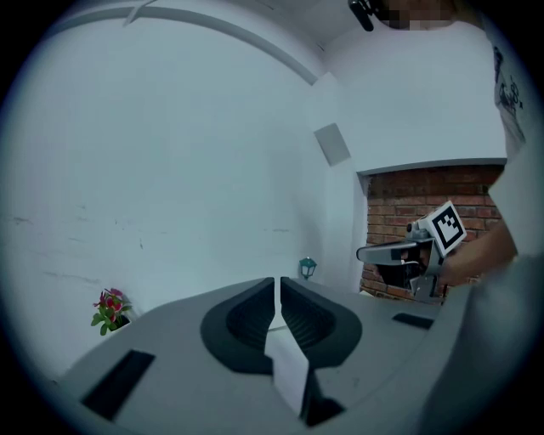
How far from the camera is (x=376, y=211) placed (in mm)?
698

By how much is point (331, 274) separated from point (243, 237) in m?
0.59

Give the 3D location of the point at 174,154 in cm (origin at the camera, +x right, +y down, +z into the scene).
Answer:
(-29.6, -18.5, 30.3)

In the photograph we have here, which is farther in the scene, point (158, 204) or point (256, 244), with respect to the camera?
point (256, 244)

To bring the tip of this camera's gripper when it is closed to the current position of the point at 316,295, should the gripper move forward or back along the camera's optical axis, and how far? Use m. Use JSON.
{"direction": "back", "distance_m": 0.034}

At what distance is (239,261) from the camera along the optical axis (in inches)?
16.79

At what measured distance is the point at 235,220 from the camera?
422 mm

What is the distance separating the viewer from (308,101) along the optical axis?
26.92 inches

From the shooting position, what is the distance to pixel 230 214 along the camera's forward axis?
1.352ft

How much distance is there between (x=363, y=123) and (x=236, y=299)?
1026 mm

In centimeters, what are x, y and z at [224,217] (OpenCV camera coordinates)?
(-16.0, 0.6, 40.0)

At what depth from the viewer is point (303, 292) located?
0.08 metres

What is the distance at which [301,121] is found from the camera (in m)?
0.62

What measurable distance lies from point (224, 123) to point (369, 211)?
930 mm

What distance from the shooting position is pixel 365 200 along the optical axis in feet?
2.42

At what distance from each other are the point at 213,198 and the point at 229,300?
1.207 ft

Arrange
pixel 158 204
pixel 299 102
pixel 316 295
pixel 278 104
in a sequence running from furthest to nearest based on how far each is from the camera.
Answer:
pixel 299 102 → pixel 278 104 → pixel 158 204 → pixel 316 295

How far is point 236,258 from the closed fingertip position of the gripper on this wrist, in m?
0.35

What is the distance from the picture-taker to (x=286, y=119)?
0.56 metres

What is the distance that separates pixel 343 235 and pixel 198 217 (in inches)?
27.84

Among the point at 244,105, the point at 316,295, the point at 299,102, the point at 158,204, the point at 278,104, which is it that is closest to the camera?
the point at 316,295

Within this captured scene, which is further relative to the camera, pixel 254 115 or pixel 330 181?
pixel 330 181

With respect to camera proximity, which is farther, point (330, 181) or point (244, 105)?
point (330, 181)

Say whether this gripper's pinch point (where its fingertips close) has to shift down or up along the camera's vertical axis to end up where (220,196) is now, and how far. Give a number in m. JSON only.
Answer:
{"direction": "up", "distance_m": 0.116}

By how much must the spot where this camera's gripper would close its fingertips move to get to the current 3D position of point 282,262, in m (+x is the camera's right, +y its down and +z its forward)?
(0.028, 0.147, 0.429)

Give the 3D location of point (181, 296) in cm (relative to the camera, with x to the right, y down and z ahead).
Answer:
(-28.7, 24.8, 30.7)

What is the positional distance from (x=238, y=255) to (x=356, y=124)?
3.326ft
